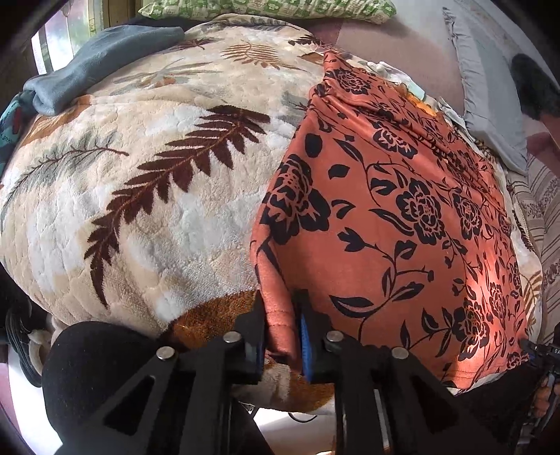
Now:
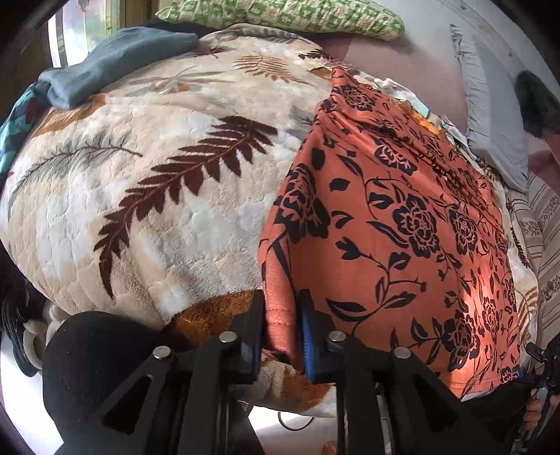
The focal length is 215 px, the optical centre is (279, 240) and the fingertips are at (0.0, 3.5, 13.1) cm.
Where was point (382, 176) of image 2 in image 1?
[383, 161]
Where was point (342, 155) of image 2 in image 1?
[340, 140]
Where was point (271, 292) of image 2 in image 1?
[268, 294]
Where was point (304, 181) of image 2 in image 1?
[294, 174]
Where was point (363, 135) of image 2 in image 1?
[360, 118]
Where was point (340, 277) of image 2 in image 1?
[344, 271]
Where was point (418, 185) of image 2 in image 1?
[420, 169]
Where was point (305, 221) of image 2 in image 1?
[296, 218]
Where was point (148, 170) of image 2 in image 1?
[134, 169]
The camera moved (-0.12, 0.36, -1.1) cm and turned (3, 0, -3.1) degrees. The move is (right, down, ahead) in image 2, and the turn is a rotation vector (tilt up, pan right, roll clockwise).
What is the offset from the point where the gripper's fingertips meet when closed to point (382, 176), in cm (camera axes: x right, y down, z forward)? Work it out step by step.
Match in image 1: (383, 161)
Lens distortion: too large to triangulate
Depth ~ 20.4 cm
Right of the camera ~ 11.0 cm
Down from the camera ~ -6.9 cm
Offset = (right, down, depth) - fingertips = (11.0, -6.9, 20.4) - (0.0, 3.5, 13.1) = (11.0, -10.4, 7.3) cm
Between the fingers? no
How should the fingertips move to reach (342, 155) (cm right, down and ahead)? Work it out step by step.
Match in image 1: (340, 140)
Lens distortion: too large to triangulate
Depth ~ 19.8 cm
Right of the camera ~ 6.3 cm
Down from the camera ~ -8.5 cm
Offset = (right, down, depth) - fingertips = (6.3, -8.5, 19.8) - (0.0, 3.5, 13.1) = (6.3, -12.0, 6.7) cm
Between the fingers? no
